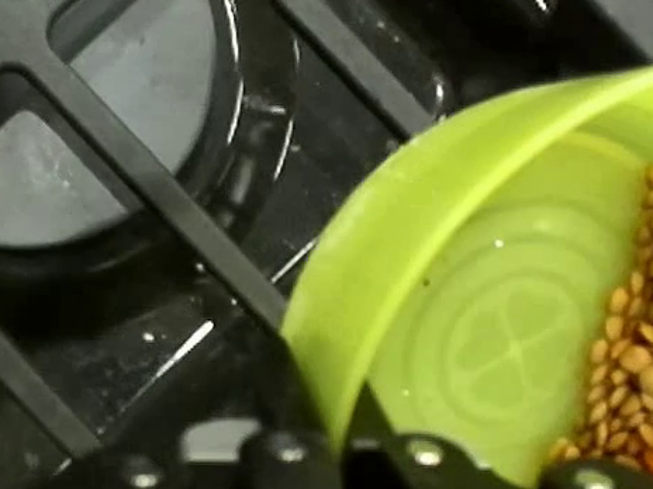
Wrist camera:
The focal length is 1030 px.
(1) please estimate depth for the burner grate at 17,40
I need it in cm.
Solution: 25.9 cm
(2) what is distance between the point at 55,131 and the point at 632,160
I need it in cm.
Solution: 15.5 cm
(3) Tell which is farther away: the point at 469,380 or the point at 230,256.
Solution: The point at 230,256
(4) farther from camera: the point at 632,160 than the point at 55,131? Yes or no?
Solution: No
(5) Does the gap between the lens and the point at 553,350 exceed 30 cm? Yes or no?
Solution: No
(6) How far are the point at 553,350 and the burner grate at 17,40 from each other? I need it in cm.
Solution: 15.0 cm
